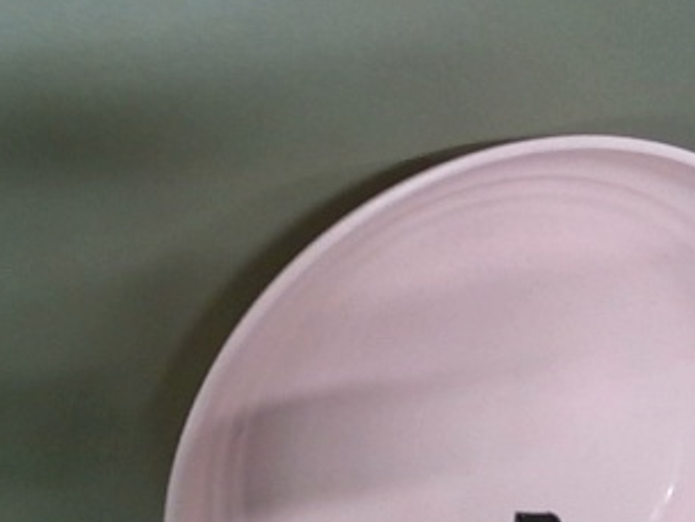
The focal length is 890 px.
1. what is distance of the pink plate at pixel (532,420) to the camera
~257 mm
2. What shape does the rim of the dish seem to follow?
The visible part of the rim follows a smooth, rounded curve.
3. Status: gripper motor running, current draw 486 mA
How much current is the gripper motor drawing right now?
The gripper motor is drawing 486 mA.
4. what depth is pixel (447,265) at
~234 mm
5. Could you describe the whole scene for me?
A pale pink dish with faint rings near its rim fills the lower right and runs out of the frame. It sits against a plain, dull grey-green surface with soft shadows across it. A small dark shape pokes in at the bottom edge.
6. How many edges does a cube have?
A cube has twelve edges.
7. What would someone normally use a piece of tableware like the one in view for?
It is normally used for holding or serving food.
